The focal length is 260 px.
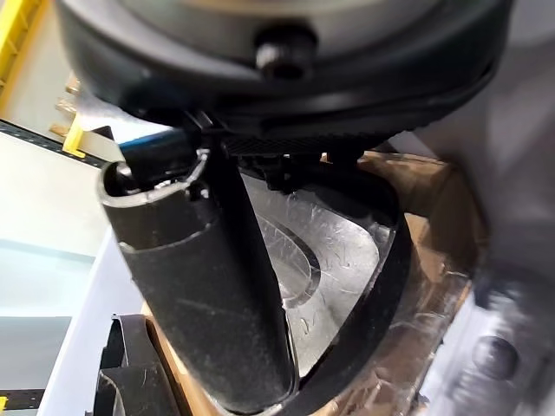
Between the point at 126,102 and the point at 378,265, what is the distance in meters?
0.099

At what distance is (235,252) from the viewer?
0.063 m

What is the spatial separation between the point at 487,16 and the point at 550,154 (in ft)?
0.297

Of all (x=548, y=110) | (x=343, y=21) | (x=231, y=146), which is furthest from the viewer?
(x=548, y=110)

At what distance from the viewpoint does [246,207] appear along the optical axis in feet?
0.226

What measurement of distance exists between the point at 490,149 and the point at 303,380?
0.434 ft

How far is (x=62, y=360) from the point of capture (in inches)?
11.76

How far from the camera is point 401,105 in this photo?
5.7 cm

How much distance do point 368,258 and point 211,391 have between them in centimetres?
7.4

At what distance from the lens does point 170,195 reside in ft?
0.176

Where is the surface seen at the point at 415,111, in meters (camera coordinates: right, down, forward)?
(0.031, -0.024, 0.059)

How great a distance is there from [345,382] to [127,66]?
5.65 inches

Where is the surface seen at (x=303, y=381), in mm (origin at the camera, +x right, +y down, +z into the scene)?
(11, 67, 108)

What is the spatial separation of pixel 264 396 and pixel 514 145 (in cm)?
14.1

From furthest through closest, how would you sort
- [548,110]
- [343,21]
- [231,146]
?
[548,110]
[231,146]
[343,21]

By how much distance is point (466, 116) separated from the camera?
0.386 ft

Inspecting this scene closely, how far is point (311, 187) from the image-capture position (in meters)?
0.137

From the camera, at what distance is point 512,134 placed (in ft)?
0.358

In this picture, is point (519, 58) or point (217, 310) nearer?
point (217, 310)

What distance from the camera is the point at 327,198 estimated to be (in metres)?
0.131

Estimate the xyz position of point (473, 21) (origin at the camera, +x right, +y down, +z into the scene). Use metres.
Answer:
(0.036, -0.036, 0.047)

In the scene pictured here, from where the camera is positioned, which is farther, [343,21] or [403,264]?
[403,264]
